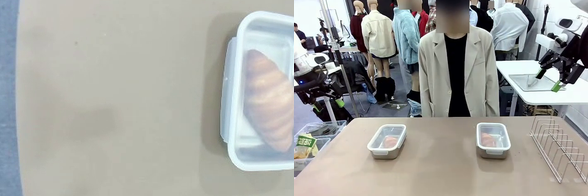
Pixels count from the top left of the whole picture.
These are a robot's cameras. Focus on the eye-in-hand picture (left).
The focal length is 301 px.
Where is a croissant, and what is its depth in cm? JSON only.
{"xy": [272, 99], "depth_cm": 41.5}
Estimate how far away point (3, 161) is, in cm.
119.6
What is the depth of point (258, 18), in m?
0.364
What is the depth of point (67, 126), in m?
0.367
